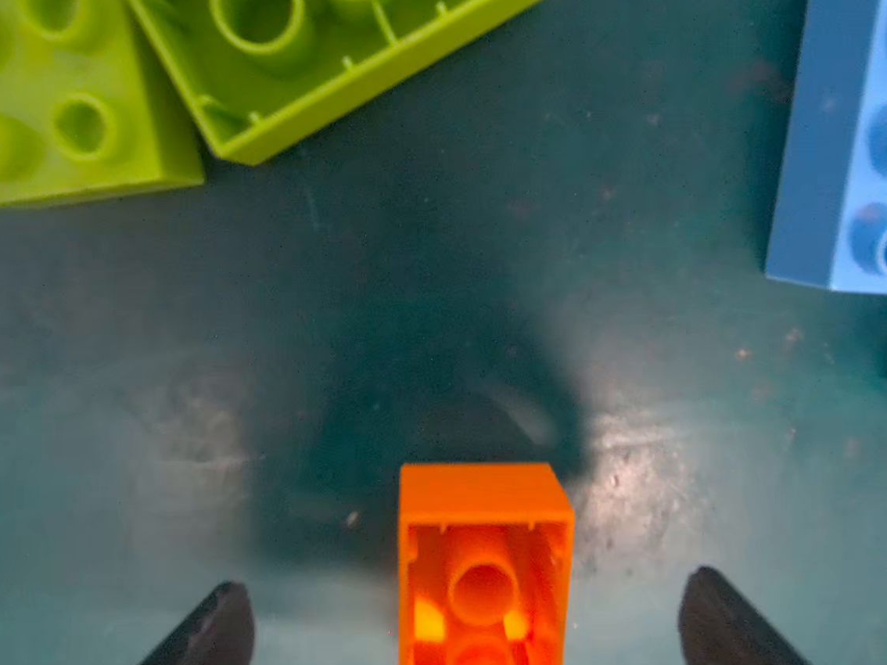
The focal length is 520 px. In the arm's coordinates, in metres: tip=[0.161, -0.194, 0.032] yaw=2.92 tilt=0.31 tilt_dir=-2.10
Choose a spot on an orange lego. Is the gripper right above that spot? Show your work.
Orange lego: pixel (485, 519)
Spot straight below the gripper: (452, 574)
Error right in the image ≈ 0.006 m
Error up in the image ≈ 0.010 m
Image right, in the arm's axes = (cos(yaw), sin(yaw)) = (cos(2.92), sin(2.92)) = (-0.976, 0.220)
Image up, in the arm's axes = (-sin(yaw), cos(yaw)) = (-0.220, -0.976)
Move = error right · image right + error up · image up = 0.006 · (-0.976, 0.220) + 0.010 · (-0.220, -0.976) = (-0.008, -0.008) m
Goal = tip + move = (0.161, -0.194) + (-0.008, -0.008) = (0.153, -0.202) m
Length of the move = √((-0.008)² + (-0.008)²) = 0.011 m
Lined up (within 0.02 m)? 0.011 < 0.02, so yes
